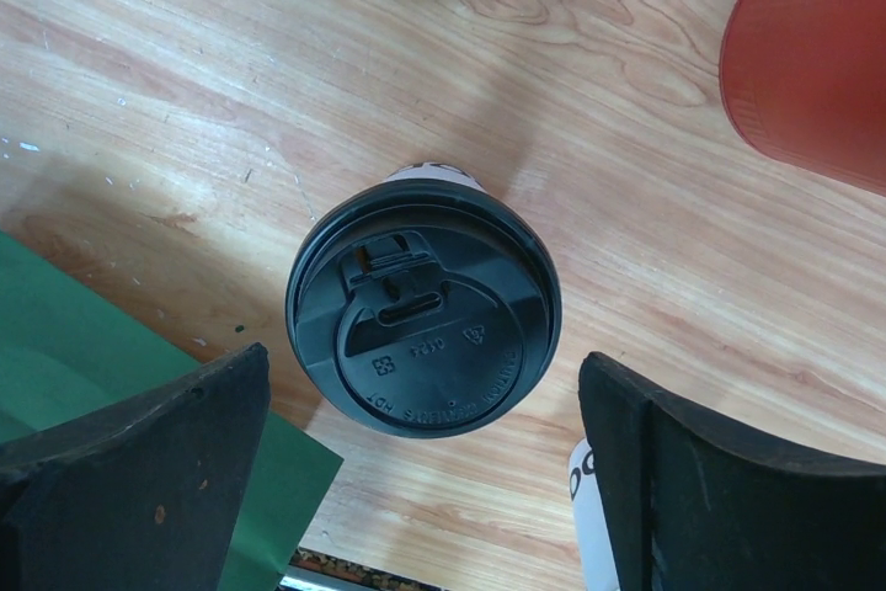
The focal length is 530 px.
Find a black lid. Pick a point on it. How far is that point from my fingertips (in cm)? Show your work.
Where the fingertips would meet: pixel (422, 356), depth ≈ 14.9 cm
Black lid: pixel (425, 292), depth ≈ 15.0 cm
Ahead = object depth - fingertip depth = 15.0 - 14.9 = 0.1 cm
Right of the fingertips ≈ 0.1 cm
Down from the fingertips ≈ -1.8 cm
Total distance = √(ahead² + right² + down²) = √(0.1² + 0.1² + (-1.8)²) = 1.8 cm
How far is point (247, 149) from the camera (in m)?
0.255
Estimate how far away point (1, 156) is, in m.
0.255
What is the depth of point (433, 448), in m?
0.333
